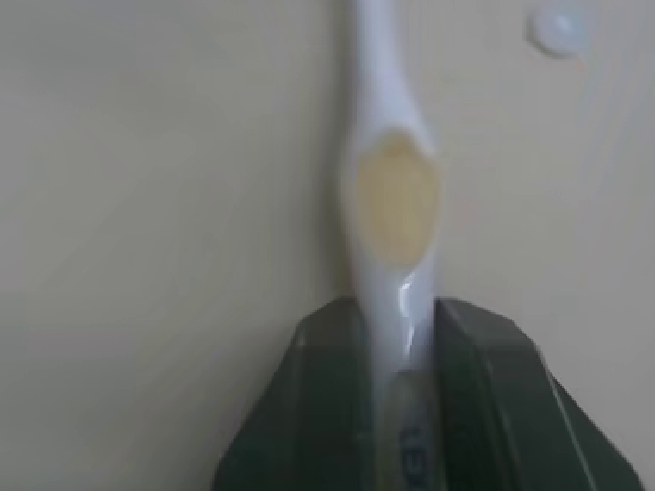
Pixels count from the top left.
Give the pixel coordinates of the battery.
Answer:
not found
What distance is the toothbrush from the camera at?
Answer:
9.4 cm
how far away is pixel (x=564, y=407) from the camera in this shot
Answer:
6.8 cm
